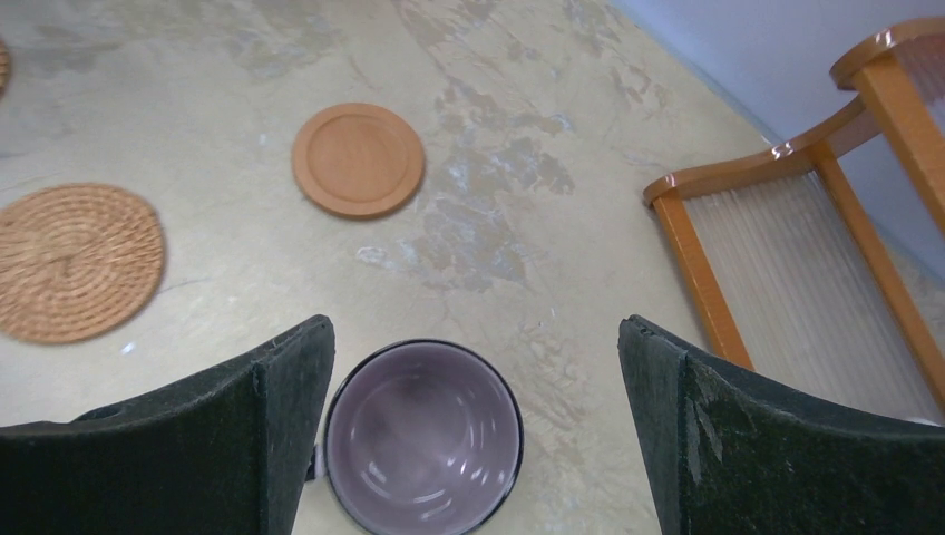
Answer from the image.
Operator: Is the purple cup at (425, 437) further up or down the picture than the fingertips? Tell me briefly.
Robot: The purple cup at (425, 437) is further down in the picture.
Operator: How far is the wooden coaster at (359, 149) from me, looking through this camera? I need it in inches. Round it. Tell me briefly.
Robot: That's 13 in.
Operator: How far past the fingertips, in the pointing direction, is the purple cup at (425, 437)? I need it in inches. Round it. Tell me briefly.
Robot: 1 in along the approach axis.
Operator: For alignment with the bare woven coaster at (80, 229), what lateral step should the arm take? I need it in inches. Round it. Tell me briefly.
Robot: 9 in left.
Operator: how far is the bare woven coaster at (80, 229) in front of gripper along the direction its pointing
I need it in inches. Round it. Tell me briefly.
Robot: Close to 5 in.
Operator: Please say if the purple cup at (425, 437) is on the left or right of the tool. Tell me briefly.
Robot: That's left.
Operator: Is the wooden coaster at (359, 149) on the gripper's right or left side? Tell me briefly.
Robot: Left, as far as I can tell.
